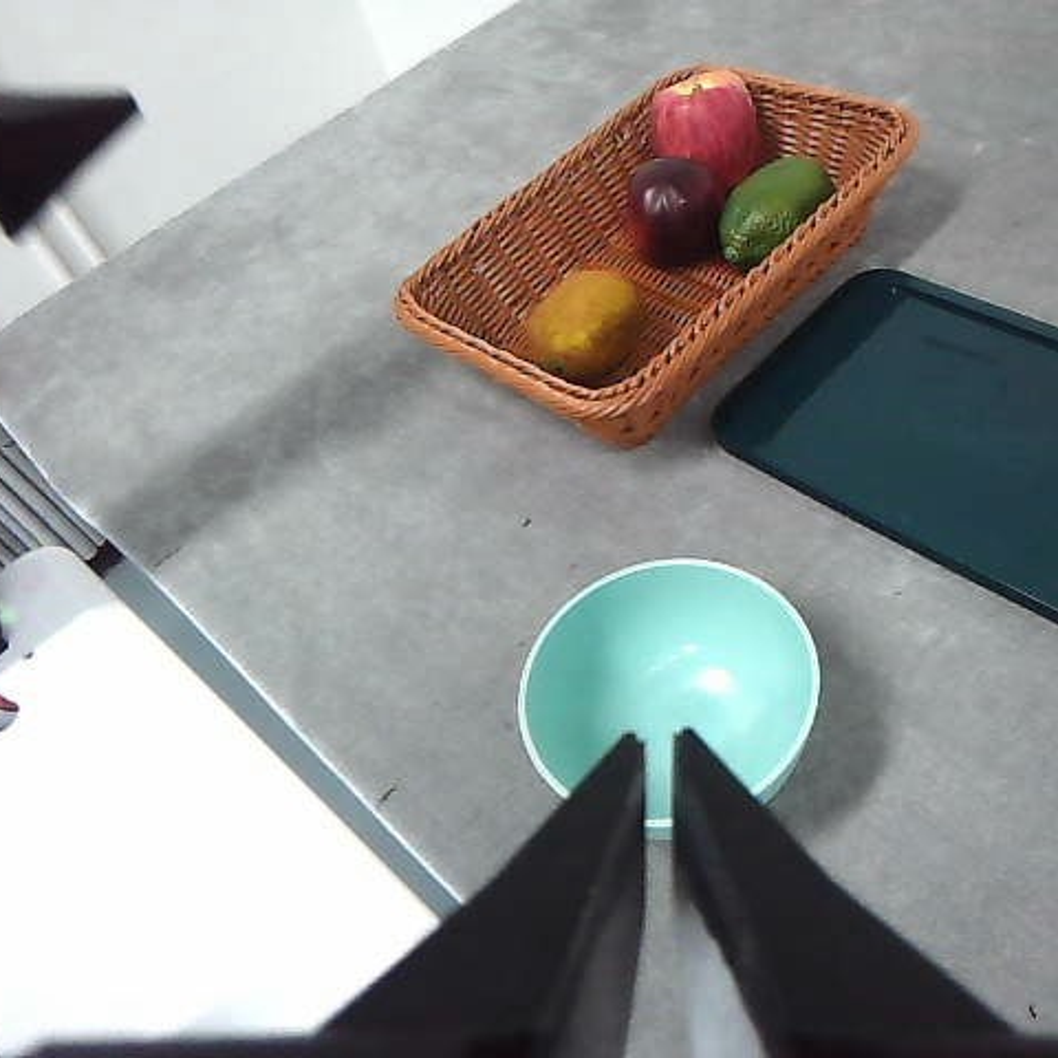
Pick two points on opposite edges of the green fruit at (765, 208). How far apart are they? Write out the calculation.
True span: about 7.5 cm
Edge pixels: (723, 249), (815, 161)
Apparent span = sqrt((815 - 723)^2 + (249 - 161)^2) = 127 px
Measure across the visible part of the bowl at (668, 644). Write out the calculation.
True span: about 11.6 cm
Edge pixels: (538, 637), (802, 742)
Apparent span = sqrt((802 - 538)^2 + (742 - 637)^2) = 284 px
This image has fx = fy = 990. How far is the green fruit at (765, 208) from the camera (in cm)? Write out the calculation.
Distance from the camera = focal length * true span / apparent span = 990 * 7.5 / 127 = 58.5 cm
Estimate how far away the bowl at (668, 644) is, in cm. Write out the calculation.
Distance from the camera = focal length * true span / apparent span = 990 * 11.6 / 284 = 40.4 cm
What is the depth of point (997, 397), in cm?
51.8
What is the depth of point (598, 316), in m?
0.547
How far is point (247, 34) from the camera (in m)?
1.382
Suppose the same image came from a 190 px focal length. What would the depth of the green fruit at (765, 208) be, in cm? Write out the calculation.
Distance from the camera = focal length * true span / apparent span = 190 * 7.5 / 127 = 11.2 cm
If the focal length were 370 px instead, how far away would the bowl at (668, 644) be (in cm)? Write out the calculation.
Distance from the camera = focal length * true span / apparent span = 370 * 11.6 / 284 = 15.1 cm
